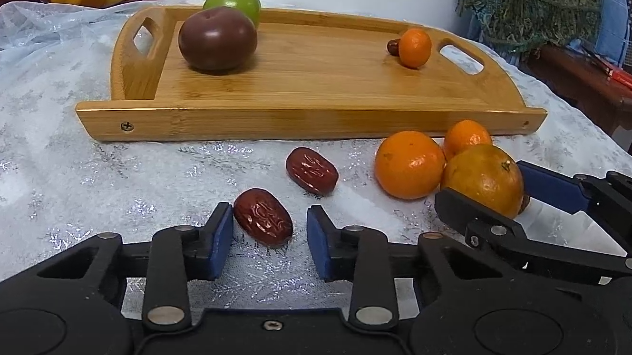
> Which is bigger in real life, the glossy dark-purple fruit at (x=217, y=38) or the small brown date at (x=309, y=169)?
The glossy dark-purple fruit.
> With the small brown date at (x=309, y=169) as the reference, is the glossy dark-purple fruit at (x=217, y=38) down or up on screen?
Up.
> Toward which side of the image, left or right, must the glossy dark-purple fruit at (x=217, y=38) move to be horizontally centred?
Right.
